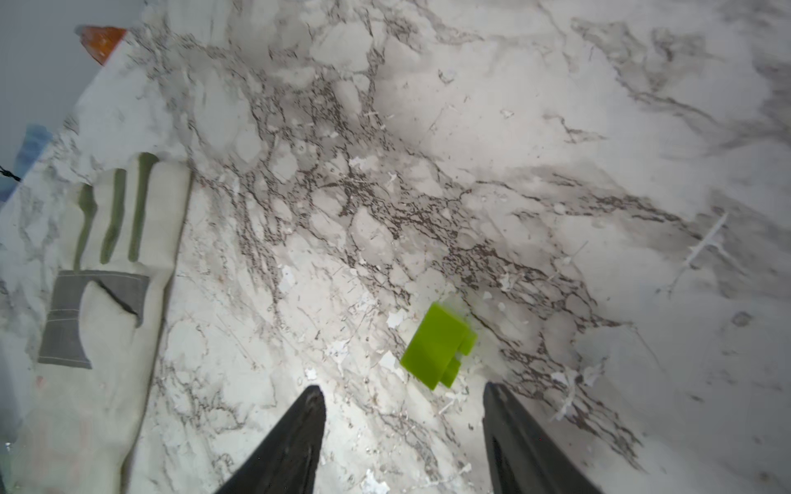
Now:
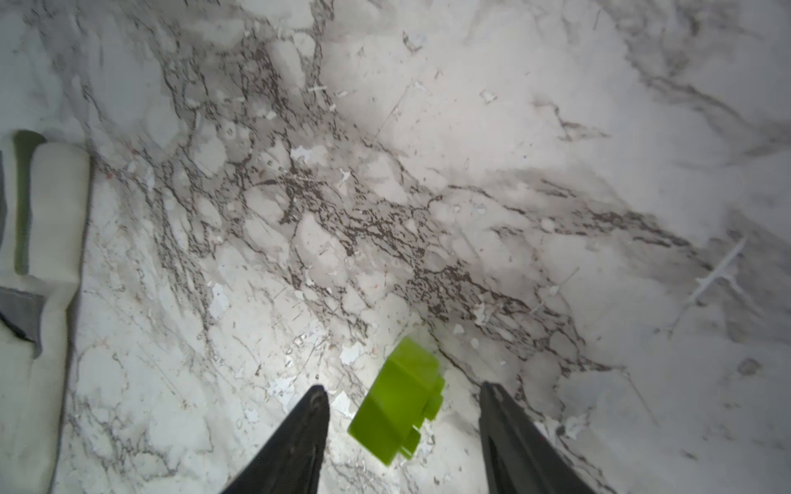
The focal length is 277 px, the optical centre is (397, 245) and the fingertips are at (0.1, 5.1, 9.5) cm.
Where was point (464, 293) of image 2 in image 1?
[491, 266]
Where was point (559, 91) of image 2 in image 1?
[564, 106]
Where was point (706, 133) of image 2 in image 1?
[686, 132]
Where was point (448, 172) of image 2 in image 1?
[476, 171]
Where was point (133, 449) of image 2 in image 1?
[208, 405]
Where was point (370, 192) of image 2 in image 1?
[412, 188]
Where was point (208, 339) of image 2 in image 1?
[277, 311]
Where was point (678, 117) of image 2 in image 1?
[662, 121]
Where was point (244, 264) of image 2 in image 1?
[309, 249]
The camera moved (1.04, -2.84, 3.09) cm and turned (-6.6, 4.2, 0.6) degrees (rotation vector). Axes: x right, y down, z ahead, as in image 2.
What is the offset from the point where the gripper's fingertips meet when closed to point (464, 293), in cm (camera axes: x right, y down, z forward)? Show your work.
Match in image 1: (491, 266)
Lens distortion: small
With the camera's turn undone = (491, 266) rotated by (6.6, -4.2, -0.6) degrees = (469, 233)
Parallax in y = 233 - 293 = -60 px
Pixels from centre = 233 - 245 = -12 px
Depth = (focal length * move down - pixels from centre * move ahead) / parallax = (277 * (-2.84) - (-12) * 3.09) / (-60) = (-786.68 - (-37.08)) / (-60) = -749.6 / (-60) = 12.5 cm
Right of the camera ≈ 3.0 cm
Down from the camera ≈ 2.0 cm
From the fingertips = (right, down, depth) - fingertips = (3.0, 2.0, 12.5) - (0.1, 5.1, 9.5) = (2.9, -3.1, 3.0) cm
Between the fingers? no
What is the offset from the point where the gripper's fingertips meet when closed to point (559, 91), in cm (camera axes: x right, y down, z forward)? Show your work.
Match in image 1: (564, 106)
Lens distortion: small, but non-square pixels can throw off triangulation
Estimated depth ≈ 12.4 cm
Right of the camera ≈ 7.3 cm
Down from the camera ≈ -6.5 cm
From the fingertips = (right, down, depth) - fingertips = (7.3, -6.5, 12.4) - (0.1, 5.1, 9.5) = (7.2, -11.6, 2.9) cm
Between the fingers? no
